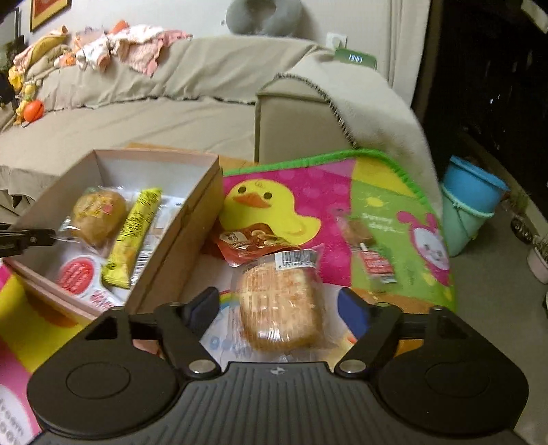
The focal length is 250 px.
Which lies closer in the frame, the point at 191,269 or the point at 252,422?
the point at 252,422

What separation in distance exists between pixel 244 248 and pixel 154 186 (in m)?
0.155

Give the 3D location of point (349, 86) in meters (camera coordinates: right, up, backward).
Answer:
(0.115, 0.233, -0.351)

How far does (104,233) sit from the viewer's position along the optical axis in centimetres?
23.3

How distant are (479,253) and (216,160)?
1412 millimetres

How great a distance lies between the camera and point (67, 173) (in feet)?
0.756

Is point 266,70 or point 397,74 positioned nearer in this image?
point 397,74

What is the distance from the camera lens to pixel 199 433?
0.114 feet

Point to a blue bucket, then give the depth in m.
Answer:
[473, 192], 0.772 m

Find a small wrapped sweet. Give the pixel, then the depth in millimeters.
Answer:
(363, 246), 260 millimeters

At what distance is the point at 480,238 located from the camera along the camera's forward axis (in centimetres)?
114.0

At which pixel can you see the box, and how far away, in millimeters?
(192,219), 214 millimeters

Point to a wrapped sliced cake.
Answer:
(281, 318)

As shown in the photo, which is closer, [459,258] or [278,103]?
[278,103]

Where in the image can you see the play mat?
(394,192)

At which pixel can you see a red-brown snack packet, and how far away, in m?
(253,245), 0.242 m

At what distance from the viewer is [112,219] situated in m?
0.242

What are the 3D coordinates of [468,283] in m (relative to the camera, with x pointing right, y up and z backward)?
(0.875, -0.239, -0.915)

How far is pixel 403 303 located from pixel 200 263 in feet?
0.664

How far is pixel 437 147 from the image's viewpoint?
697mm

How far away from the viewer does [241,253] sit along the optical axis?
23.5cm

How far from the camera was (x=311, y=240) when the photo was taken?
27.4 centimetres

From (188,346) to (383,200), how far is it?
1.123 feet
